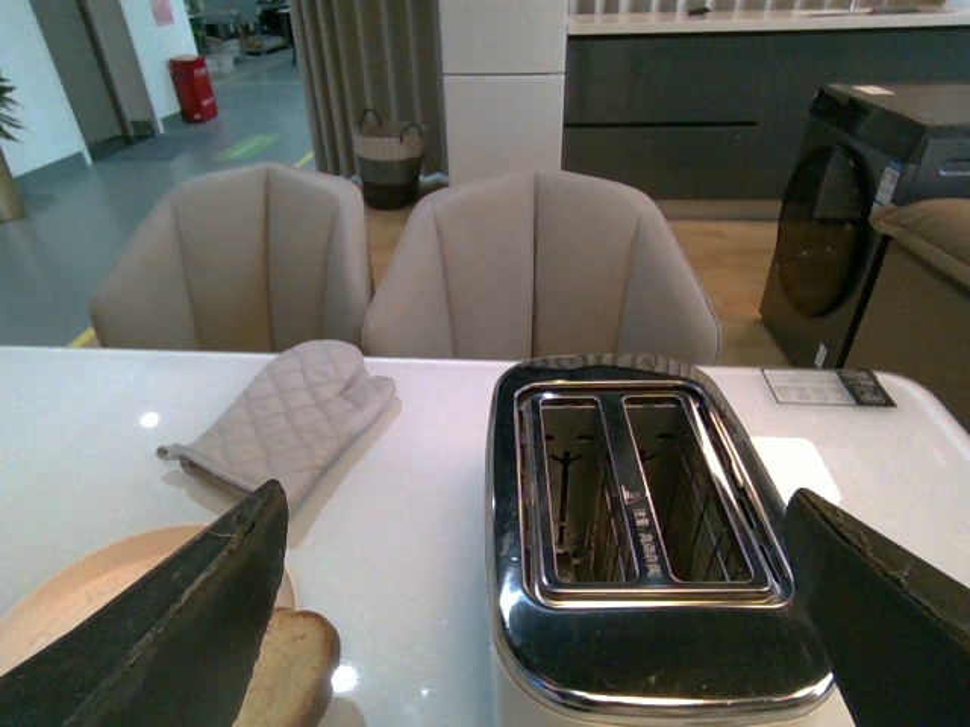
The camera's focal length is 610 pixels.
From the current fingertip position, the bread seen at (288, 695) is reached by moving 12.5 centimeters left, 27.7 centimeters down and 13.5 centimeters forward.
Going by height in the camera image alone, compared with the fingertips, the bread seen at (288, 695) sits lower.
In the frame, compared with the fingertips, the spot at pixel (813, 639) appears lower.
